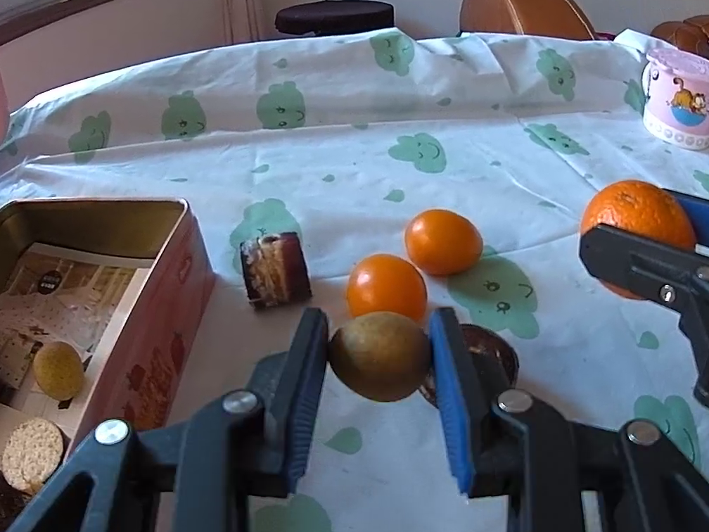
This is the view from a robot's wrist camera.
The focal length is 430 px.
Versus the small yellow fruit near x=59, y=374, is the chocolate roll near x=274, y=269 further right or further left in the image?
right
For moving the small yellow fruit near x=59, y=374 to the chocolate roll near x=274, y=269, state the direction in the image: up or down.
up
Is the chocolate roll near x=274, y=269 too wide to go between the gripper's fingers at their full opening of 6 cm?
no
